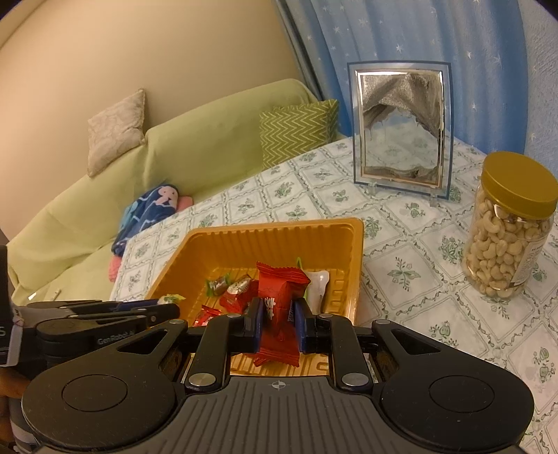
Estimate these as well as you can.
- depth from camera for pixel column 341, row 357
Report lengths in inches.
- 2.7 in
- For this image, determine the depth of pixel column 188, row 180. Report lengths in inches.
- 52.4 in
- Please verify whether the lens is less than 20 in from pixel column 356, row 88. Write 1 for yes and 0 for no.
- 1
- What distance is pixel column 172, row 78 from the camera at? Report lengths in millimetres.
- 1269 mm
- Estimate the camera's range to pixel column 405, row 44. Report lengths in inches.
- 20.0 in
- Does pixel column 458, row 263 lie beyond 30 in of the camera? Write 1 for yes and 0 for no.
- 0
